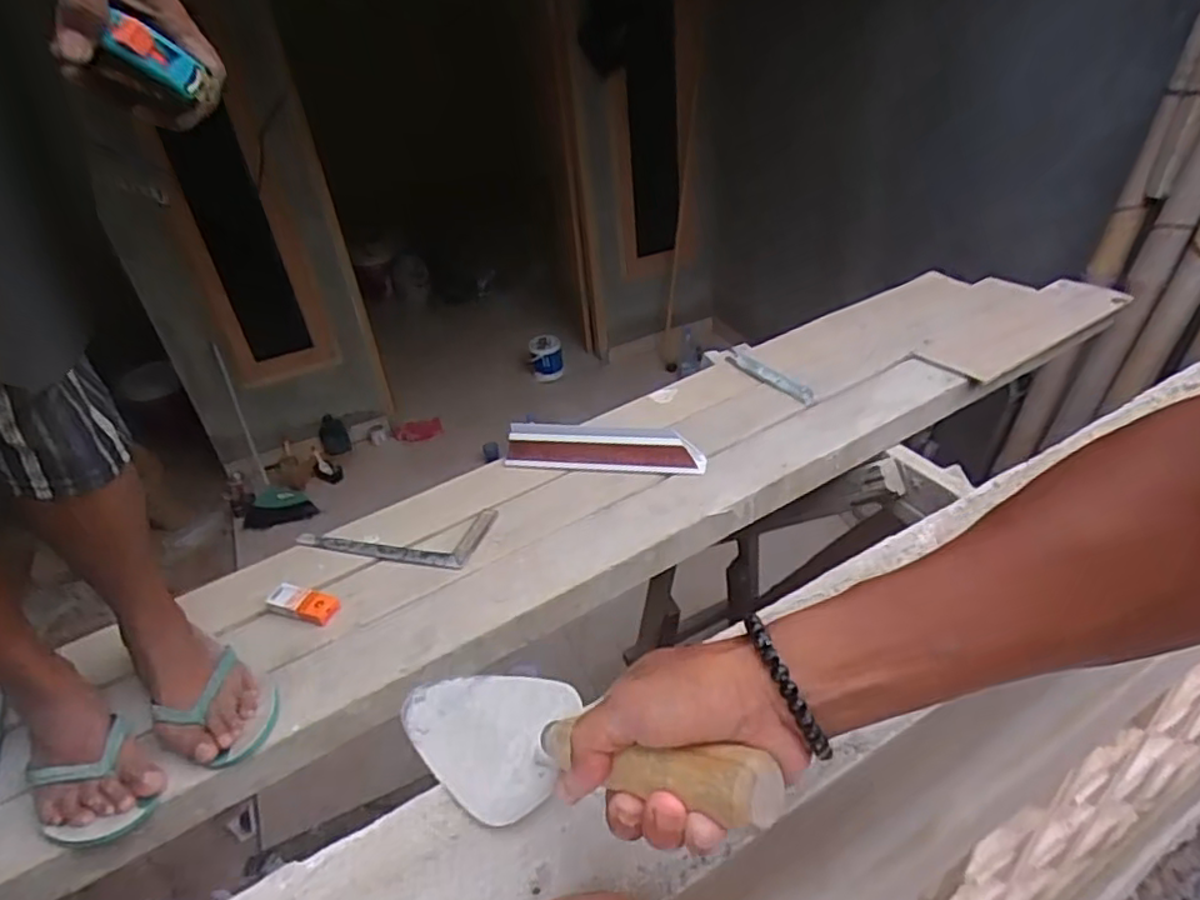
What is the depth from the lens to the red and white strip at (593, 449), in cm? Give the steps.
Opposite edges: (507, 445), (704, 456)
Actual size across the line of sight ≈ 33.8 cm
Apparent size = √((704 − 507)² + (456 − 445)²) = 197 px
Focal length ≈ 740 px
Depth = focal length × actual size / apparent size = 740 × 33.8 / 197 = 127.0 cm
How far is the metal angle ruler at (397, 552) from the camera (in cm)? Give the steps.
Opposite edges: (298, 543), (497, 515)
Actual size across the line of sight ≈ 31.8 cm
Apparent size = √((497 − 298)² + (543 − 515)²) = 201 px
Depth = focal length × actual size / apparent size = 740 × 31.8 / 201 = 117.1 cm
